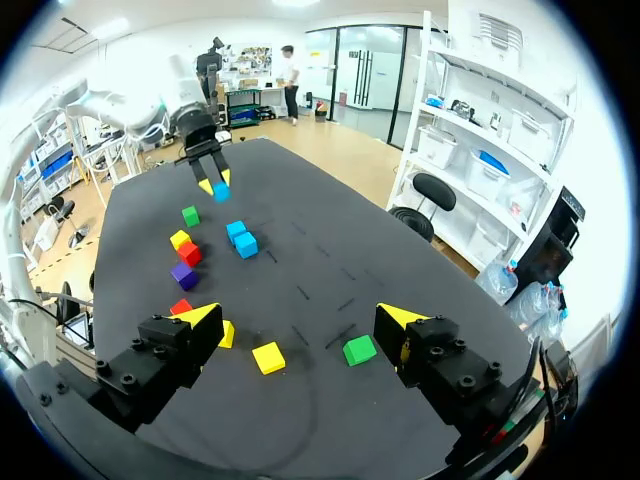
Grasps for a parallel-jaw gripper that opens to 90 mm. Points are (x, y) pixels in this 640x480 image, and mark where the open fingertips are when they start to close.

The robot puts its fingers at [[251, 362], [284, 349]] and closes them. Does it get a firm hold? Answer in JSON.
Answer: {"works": true}

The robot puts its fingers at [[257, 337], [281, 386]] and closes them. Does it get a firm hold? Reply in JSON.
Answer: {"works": true}

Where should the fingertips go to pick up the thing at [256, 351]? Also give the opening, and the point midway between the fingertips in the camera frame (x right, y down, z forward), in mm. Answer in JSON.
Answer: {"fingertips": [[251, 367], [288, 353]], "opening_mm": 52, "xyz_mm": [-45, 162, 229]}

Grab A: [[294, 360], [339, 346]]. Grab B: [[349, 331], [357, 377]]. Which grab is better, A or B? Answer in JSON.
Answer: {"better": "B", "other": "finger_hits_object"}

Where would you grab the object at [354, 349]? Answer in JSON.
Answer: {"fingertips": [[335, 360], [377, 346]]}

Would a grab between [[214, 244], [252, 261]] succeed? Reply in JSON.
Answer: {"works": false, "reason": "slips"}

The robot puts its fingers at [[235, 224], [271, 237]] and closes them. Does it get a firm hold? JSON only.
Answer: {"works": false, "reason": "slips"}

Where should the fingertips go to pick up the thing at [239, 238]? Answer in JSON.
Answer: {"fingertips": [[224, 234], [261, 250]]}

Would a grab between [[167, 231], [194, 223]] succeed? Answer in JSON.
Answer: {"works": false, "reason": "finger_hits_object"}

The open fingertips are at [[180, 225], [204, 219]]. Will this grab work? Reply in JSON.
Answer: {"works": true}

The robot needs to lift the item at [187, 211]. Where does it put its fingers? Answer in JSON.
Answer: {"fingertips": [[181, 223], [202, 215]]}

